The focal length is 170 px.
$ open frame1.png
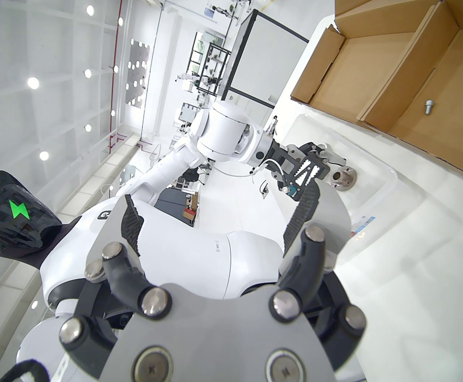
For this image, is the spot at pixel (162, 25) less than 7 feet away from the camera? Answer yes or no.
No.
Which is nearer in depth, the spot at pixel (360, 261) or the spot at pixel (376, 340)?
The spot at pixel (376, 340).
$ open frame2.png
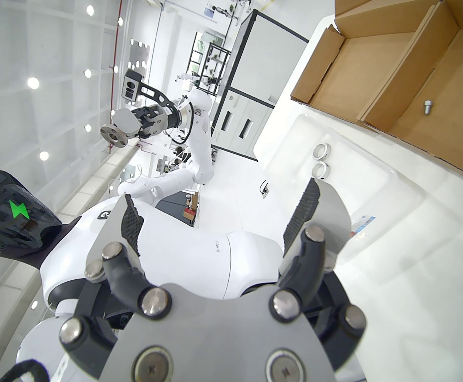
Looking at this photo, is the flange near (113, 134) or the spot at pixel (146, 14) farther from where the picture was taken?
The spot at pixel (146, 14).
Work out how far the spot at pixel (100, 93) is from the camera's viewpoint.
18.5 feet.
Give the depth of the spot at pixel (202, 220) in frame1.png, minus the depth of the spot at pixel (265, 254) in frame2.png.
13.2 feet.
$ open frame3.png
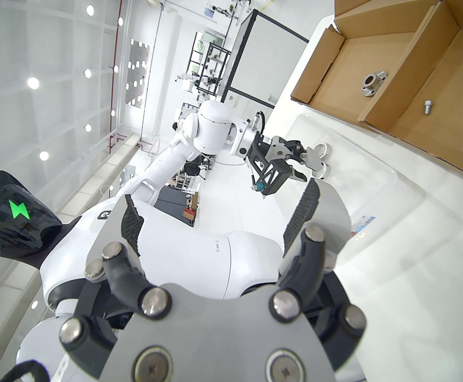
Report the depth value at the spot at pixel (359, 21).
1.2 feet.
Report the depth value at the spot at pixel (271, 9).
10.9 feet.
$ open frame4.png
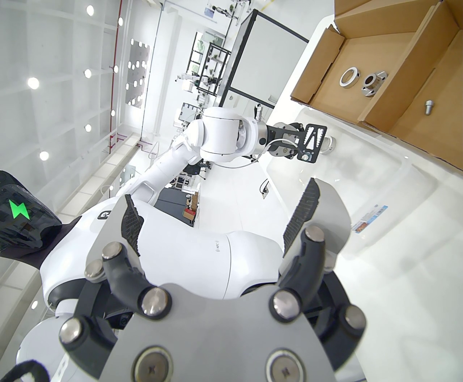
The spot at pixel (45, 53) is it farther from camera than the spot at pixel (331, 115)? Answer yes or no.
Yes.
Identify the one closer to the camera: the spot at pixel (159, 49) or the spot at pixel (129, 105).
The spot at pixel (159, 49).
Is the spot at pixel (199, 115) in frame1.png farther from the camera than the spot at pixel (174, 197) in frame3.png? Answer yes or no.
No.
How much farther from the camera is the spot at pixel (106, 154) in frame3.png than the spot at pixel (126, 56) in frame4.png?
3.0 feet.
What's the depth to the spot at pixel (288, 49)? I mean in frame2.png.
2.9 feet.
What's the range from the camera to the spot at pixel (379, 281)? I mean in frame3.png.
0.9 feet.
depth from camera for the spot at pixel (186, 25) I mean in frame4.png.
17.6 feet.
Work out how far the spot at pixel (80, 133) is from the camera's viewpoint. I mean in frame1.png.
17.6 feet.
